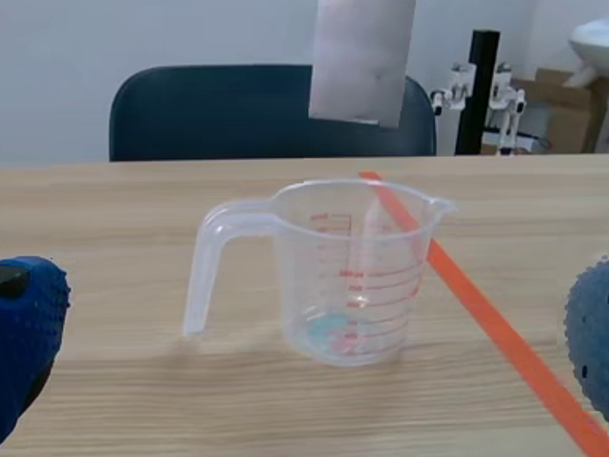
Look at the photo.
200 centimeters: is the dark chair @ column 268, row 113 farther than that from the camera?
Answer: Nope
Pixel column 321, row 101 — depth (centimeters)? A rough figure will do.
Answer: 31
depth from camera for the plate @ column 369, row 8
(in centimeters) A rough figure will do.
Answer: 30
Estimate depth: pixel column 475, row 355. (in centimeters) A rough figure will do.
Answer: 37
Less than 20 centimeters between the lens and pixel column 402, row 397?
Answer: Nope
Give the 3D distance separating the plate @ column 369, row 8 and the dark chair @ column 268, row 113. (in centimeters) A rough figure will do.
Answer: 59
